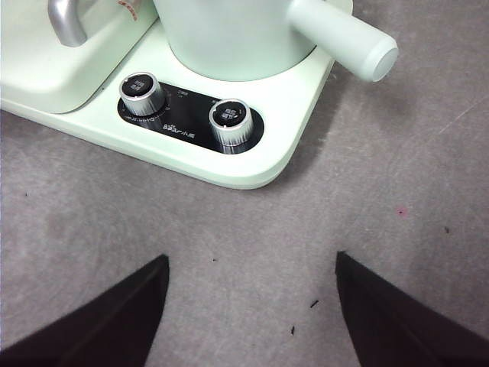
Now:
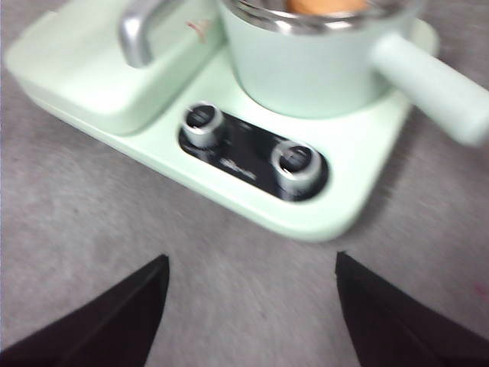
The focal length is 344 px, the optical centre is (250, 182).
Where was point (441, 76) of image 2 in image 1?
[341, 23]
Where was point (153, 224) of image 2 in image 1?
[105, 197]
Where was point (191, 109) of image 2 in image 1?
[128, 79]
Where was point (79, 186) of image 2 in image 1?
[26, 171]
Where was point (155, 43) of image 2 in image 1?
[86, 22]
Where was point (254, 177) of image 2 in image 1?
[194, 137]
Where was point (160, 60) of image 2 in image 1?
[94, 37]
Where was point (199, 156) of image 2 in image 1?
[140, 124]
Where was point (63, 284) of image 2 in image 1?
[20, 262]
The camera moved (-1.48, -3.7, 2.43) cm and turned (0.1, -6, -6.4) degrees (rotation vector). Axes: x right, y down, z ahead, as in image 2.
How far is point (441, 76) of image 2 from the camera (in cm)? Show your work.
Same point in image 1: (341, 23)
Lens distortion: small
Corrected for the turn = (341, 23) rotated by (-0.1, 6, 6.4) degrees = (399, 31)
Shift in y = 31 − 76 = -45 px
Pixels from centre = 31 − 182 = -151 px
Depth = (focal length × move down − pixels from centre × move ahead) ÷ shift = (344 × (-3.7) − (-151) × 2.43) ÷ (-45) = (-1272.8 − (-366.93)) ÷ (-45) = -905.87 ÷ (-45) = 20.1 cm
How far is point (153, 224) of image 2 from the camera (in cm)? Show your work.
Same point in image 1: (105, 197)
Lens distortion: small
Corrected for the turn = (105, 197) rotated by (-0.1, 6, 6.4) degrees = (145, 183)
Shift in y = 183 − 224 = -41 px
Pixels from centre = 183 − 182 = 1 px
Depth = (focal length × move down − pixels from centre × move ahead) ÷ shift = (344 × (-3.7) − 1 × 2.43) ÷ (-41) = (-1272.8 − 2.43) ÷ (-41) = -1275.23 ÷ (-41) = 31.1 cm
